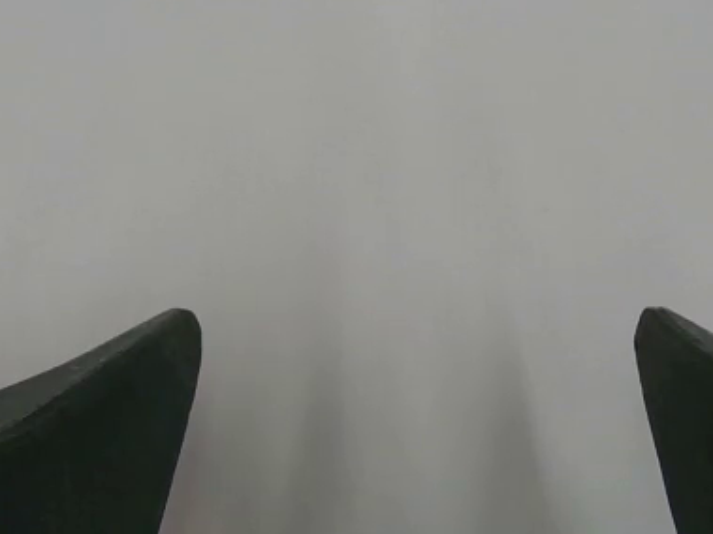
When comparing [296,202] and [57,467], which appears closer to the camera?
[57,467]

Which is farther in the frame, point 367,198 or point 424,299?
point 367,198

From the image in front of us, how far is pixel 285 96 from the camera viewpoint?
11.54 inches

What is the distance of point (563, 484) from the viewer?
21.4 cm

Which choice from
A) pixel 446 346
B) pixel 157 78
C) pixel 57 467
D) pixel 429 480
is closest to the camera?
pixel 57 467

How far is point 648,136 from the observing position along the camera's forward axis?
0.28m

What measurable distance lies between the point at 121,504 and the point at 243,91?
0.21 m

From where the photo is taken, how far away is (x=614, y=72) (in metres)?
0.29

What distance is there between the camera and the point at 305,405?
0.23 metres

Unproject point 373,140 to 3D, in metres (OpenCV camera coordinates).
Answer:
(0.007, -0.048, 0.280)

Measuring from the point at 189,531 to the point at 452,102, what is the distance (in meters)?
0.18

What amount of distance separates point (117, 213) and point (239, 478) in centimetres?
10.6

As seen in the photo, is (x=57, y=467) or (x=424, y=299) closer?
(x=57, y=467)

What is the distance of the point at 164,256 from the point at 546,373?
134 millimetres

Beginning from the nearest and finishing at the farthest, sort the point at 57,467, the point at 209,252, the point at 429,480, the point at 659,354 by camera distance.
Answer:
the point at 57,467 < the point at 659,354 < the point at 429,480 < the point at 209,252

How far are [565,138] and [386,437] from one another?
5.27 inches

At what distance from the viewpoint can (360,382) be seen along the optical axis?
233mm

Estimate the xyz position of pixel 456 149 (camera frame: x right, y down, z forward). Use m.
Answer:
(0.038, -0.045, 0.276)

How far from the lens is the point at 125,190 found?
0.27m

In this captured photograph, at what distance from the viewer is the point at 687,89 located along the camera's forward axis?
285mm

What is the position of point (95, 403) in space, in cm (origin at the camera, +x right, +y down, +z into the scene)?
(-3.6, 1.9, 10.8)

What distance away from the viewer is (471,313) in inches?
9.55
